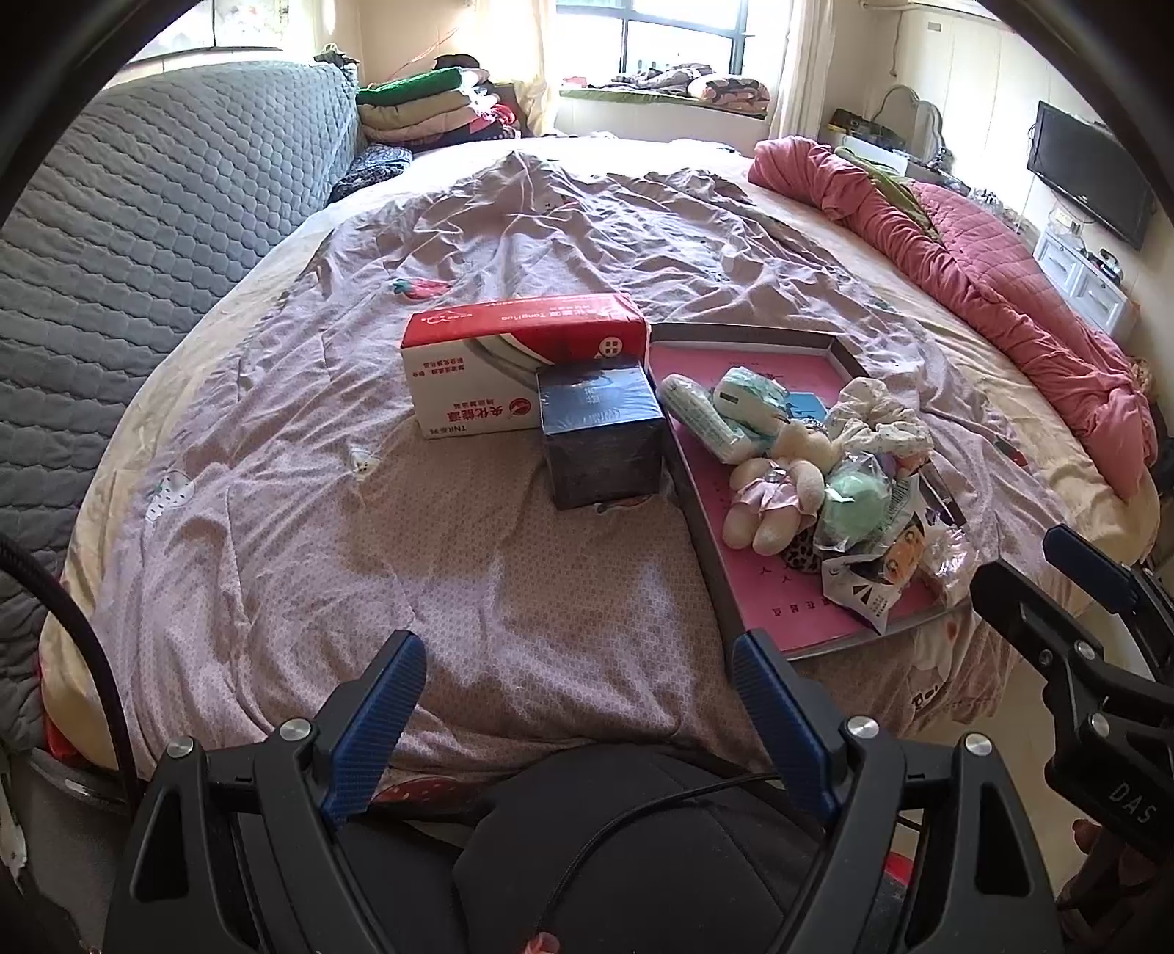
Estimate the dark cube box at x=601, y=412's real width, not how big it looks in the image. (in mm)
about 74 mm

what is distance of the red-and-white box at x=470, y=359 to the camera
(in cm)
about 29.6 cm

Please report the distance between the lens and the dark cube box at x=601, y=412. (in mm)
about 272 mm

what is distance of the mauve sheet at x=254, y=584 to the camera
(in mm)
about 248 mm

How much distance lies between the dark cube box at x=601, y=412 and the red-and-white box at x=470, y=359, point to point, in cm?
about 10.3 cm

